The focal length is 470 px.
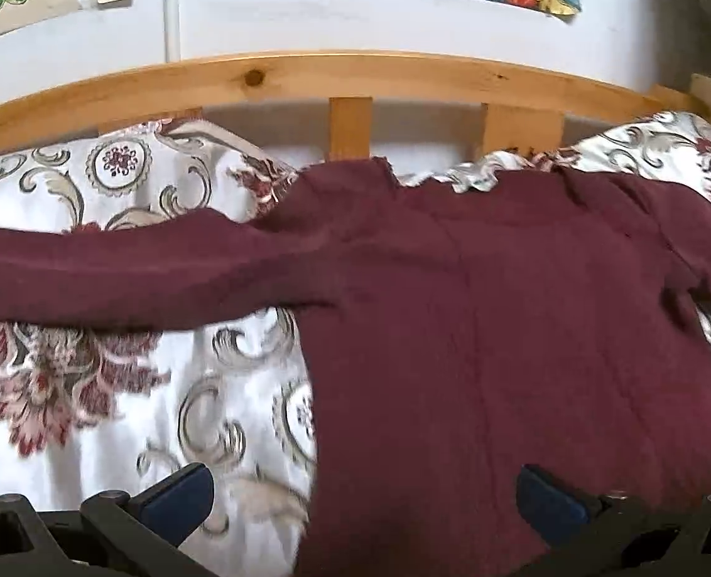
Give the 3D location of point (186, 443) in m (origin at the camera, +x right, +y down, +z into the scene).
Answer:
(-0.102, 0.090, 0.257)

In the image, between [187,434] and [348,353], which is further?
[348,353]

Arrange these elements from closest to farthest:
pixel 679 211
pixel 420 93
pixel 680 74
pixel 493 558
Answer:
pixel 493 558
pixel 679 211
pixel 420 93
pixel 680 74

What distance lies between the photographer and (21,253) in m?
0.267

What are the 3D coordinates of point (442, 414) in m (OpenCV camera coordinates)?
(0.053, 0.076, 0.277)

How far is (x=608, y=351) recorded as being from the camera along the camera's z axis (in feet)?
1.036

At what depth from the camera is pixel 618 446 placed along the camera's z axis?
0.259 m

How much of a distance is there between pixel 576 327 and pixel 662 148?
0.303m

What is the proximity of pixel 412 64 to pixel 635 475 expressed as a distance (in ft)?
1.460

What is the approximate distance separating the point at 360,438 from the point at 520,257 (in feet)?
0.691

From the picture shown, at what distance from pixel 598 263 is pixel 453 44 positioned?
0.339 meters

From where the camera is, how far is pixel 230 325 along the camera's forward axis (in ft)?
1.089

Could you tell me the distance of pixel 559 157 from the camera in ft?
1.648

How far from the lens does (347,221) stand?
0.407m

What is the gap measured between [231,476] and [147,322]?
0.126 metres

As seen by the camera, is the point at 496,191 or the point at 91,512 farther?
the point at 496,191

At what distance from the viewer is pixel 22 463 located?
19.9cm

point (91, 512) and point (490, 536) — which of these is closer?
point (91, 512)

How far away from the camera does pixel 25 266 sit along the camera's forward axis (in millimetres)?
262

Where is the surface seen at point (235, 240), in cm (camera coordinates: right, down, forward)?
(-9.5, -3.9, 36.3)

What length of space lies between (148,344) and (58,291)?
2.95 inches

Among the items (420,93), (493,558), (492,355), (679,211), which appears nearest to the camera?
(493,558)

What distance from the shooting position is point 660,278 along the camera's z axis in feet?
1.167
